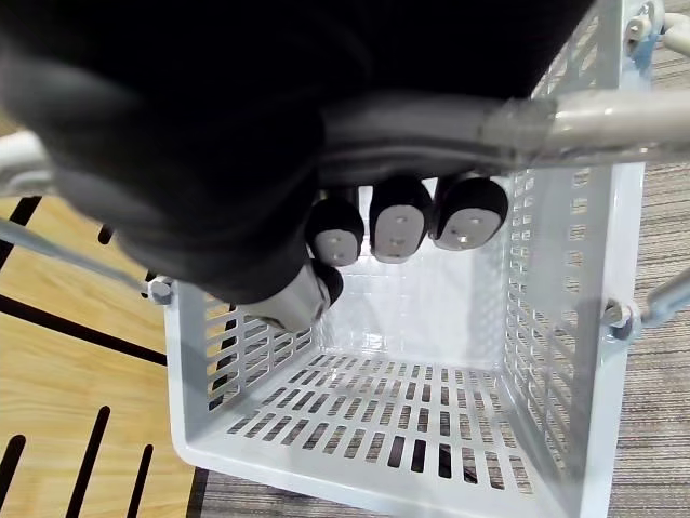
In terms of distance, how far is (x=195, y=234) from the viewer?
60 mm

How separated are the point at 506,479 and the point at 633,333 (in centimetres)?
13.5

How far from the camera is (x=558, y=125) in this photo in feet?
0.20

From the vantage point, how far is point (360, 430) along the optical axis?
0.863 feet

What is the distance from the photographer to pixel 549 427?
21.9cm

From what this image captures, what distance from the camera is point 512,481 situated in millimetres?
217

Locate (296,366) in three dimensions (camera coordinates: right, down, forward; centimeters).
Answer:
(-5.3, 11.8, 35.4)

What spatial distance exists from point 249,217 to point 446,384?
1.060 ft

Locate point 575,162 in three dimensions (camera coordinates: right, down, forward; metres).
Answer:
(0.044, -0.018, 0.064)

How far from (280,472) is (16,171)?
22.8cm

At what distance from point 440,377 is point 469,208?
0.30m

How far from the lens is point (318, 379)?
0.34 metres

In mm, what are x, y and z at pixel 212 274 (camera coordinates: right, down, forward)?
(-29, 3, 71)

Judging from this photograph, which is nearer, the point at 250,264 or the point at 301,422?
the point at 250,264

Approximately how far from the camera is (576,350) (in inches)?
7.59

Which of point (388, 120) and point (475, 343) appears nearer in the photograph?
point (388, 120)

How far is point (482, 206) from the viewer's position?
9.0 centimetres

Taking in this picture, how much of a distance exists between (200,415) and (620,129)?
0.937 ft

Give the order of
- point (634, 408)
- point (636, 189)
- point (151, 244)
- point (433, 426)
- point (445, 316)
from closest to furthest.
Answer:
point (151, 244), point (636, 189), point (433, 426), point (445, 316), point (634, 408)

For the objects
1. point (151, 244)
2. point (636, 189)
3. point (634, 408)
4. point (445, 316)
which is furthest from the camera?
point (634, 408)

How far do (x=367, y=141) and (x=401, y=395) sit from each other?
0.29 meters

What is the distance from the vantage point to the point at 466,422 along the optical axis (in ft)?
0.91

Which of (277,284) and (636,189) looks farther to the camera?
(636,189)
